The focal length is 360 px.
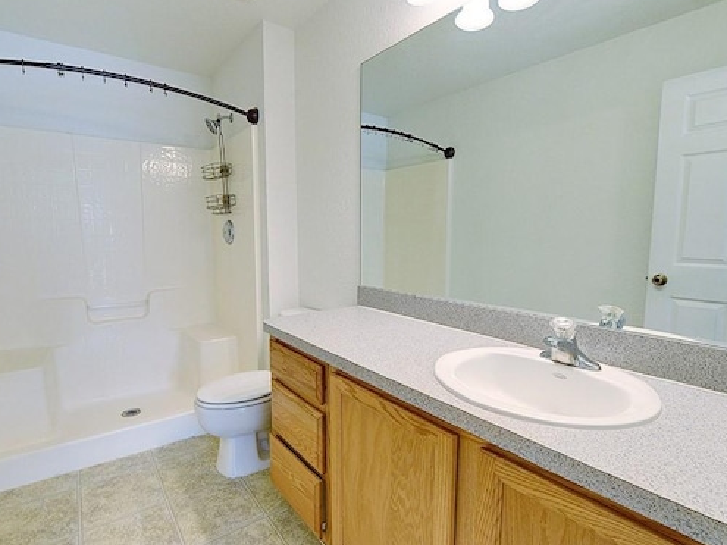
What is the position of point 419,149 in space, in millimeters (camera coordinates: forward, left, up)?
(1534, -224, 514)

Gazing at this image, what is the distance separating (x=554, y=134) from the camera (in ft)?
3.77

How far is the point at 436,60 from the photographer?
4.70 ft

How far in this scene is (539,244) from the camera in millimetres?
1206

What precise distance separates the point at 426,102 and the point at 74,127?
229cm

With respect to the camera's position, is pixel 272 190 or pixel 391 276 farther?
pixel 272 190

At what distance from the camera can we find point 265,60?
2.00 meters

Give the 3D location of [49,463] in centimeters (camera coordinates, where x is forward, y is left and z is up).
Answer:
(170, 157, -95)

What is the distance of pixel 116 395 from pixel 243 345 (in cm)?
95

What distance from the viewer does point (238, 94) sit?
7.54ft

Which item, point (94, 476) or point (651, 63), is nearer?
point (651, 63)

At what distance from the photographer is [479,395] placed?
2.56 ft

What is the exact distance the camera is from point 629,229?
1.02 metres

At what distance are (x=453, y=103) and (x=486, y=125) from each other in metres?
0.18

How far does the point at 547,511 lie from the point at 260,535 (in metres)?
1.25

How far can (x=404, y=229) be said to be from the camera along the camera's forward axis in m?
1.62

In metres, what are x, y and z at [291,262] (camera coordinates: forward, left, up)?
(2.17, 0.44, 0.06)

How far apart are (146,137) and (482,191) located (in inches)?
94.8

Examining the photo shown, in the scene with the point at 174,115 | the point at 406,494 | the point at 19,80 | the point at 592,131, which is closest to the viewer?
the point at 406,494

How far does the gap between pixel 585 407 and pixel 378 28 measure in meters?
1.62

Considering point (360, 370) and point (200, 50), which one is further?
point (200, 50)

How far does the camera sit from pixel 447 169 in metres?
1.45

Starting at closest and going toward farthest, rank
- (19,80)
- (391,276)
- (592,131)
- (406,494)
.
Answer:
1. (406,494)
2. (592,131)
3. (391,276)
4. (19,80)
